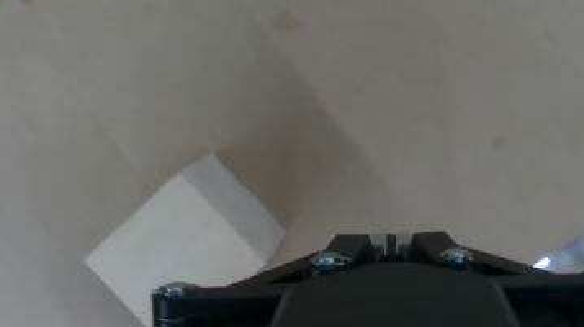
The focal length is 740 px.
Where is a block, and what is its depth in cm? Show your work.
Pixel: (200, 239)
Endpoints: (126, 307), (250, 193)
Span in the image = √((250 - 126)² + (307 - 193)²) = 168 px
True span ≈ 8.0 cm
Depth = focal length · true span / span in the image = 740 · 8.0 / 168 = 35.2 cm
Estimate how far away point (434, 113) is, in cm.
40.2
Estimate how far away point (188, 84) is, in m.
0.404
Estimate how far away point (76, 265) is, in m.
0.405
